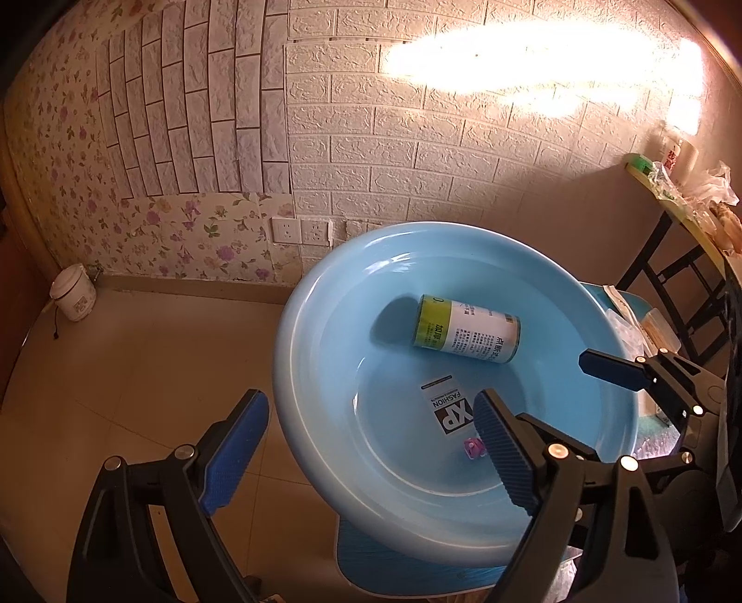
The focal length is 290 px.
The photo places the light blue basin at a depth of 198 mm.
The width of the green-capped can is 44 mm.
